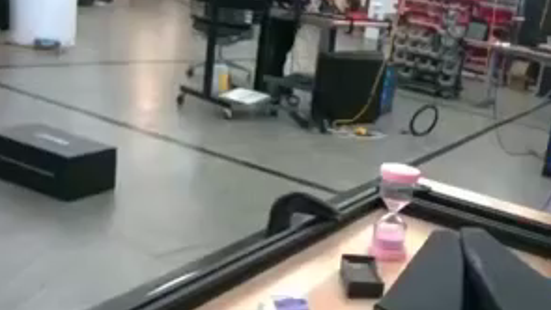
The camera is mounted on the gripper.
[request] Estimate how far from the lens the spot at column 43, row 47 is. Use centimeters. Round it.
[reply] I'd say 605 cm.
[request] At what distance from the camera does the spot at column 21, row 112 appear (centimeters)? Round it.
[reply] It's roughly 419 cm from the lens.
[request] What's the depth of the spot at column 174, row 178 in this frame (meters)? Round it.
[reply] Looks like 3.35 m.
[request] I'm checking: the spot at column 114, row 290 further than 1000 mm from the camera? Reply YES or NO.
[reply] YES
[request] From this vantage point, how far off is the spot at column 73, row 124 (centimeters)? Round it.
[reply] The spot at column 73, row 124 sits about 407 cm away.
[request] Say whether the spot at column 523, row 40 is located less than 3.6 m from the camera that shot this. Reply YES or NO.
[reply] NO
